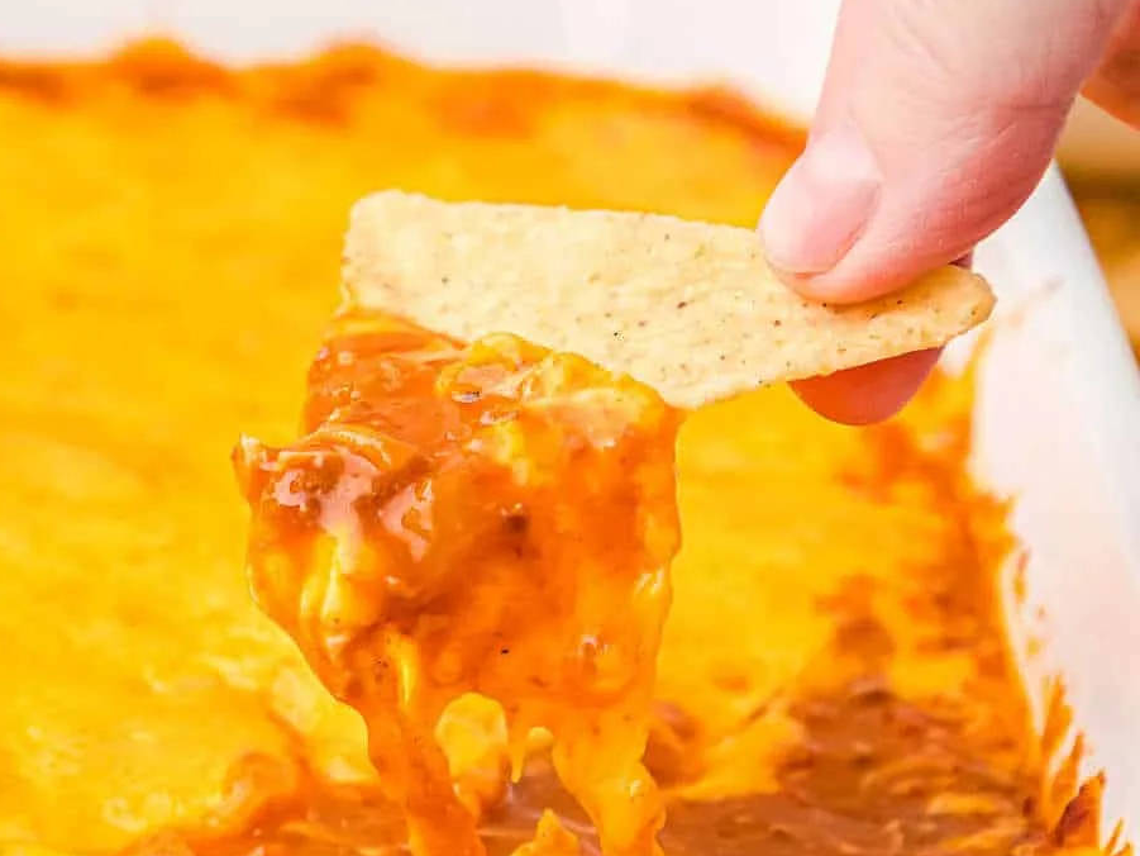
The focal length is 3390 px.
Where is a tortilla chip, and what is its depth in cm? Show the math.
Position in the image: (634, 293)
Opposite edges: (348, 251), (976, 324)
Apparent span = √((976 − 348)² + (324 − 251)²) = 632 px
Physical span ≈ 5.8 cm
Depth = focal length × physical span ÷ apparent span = 3390 × 5.8 ÷ 632 = 31.1 cm
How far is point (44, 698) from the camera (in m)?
0.34
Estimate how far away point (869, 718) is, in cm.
34.3
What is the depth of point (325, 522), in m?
0.29
